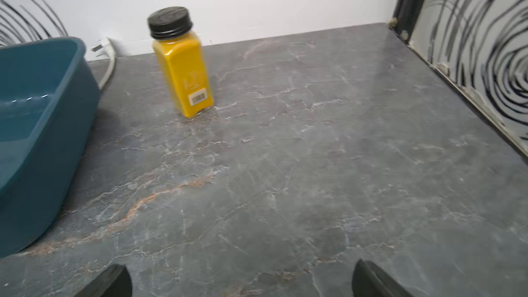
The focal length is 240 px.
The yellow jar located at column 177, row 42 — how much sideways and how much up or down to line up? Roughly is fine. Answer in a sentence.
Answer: Depth aside, aligning with the yellow jar needs a move of 65 millimetres to the left and 61 millimetres up.
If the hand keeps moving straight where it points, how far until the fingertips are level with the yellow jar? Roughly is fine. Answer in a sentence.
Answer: Ignoring sideways offset, the yellow jar is ahead of the fingertips along the gripper's pointing direction by 188 millimetres.
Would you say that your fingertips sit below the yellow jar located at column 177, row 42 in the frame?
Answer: Yes.
